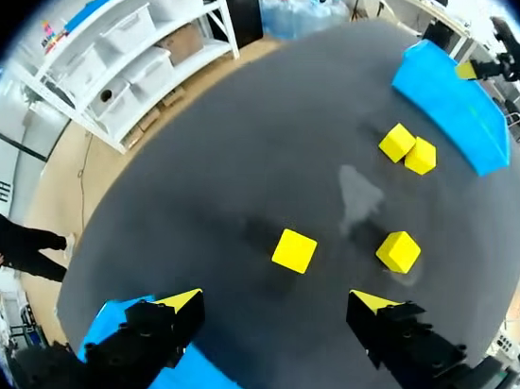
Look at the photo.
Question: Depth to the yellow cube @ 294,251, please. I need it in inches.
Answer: 6.5 in

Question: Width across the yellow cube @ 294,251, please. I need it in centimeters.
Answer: 3.0 cm

